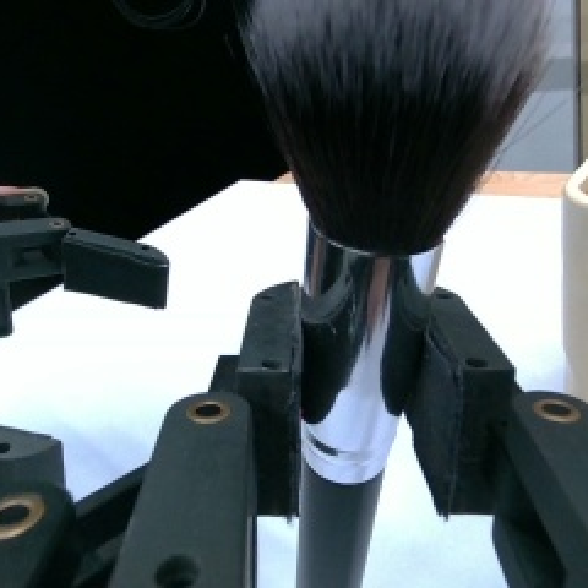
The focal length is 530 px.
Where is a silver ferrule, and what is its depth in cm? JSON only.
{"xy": [363, 287], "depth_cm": 7.8}
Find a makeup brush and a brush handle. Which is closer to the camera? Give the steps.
Makeup brush: at (398, 79), depth: about 6.0 cm
Brush handle: at (339, 505), depth: about 9.6 cm
Depths: 6.0 < 9.6
Closer to the camera: makeup brush
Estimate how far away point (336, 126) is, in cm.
6.4
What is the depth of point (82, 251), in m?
0.194
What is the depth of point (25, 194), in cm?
20.9
